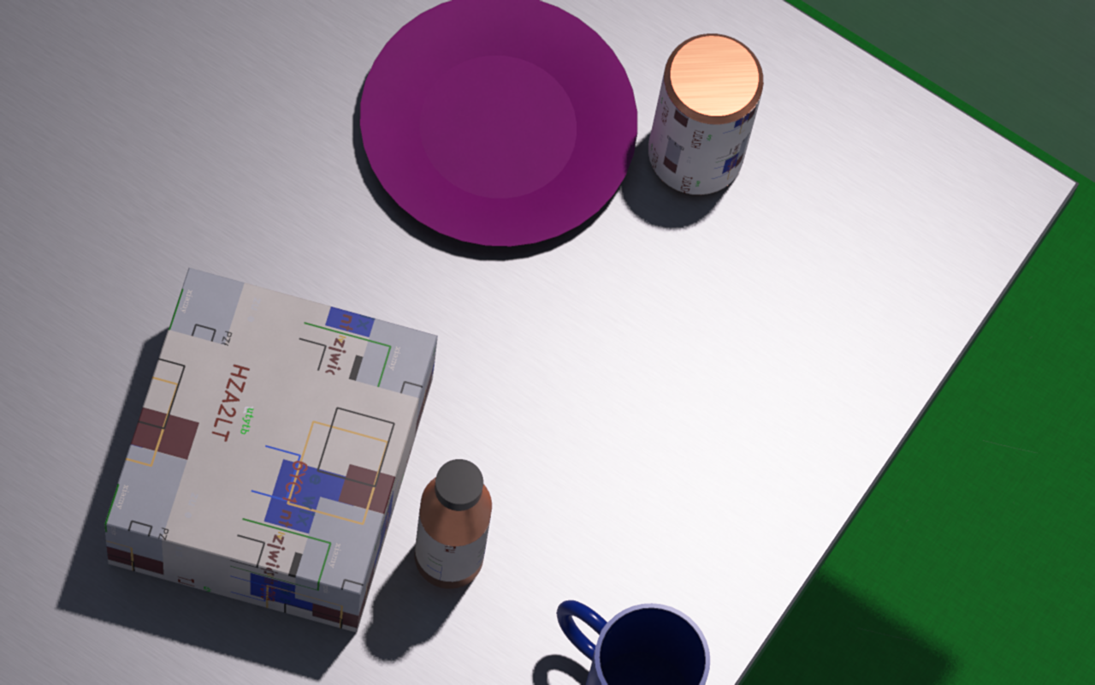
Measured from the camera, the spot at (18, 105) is 9.0 feet away.
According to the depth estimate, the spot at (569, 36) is 9.1 feet from the camera.
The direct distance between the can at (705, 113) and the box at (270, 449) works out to 1.2 feet.
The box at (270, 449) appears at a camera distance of 8.5 feet.
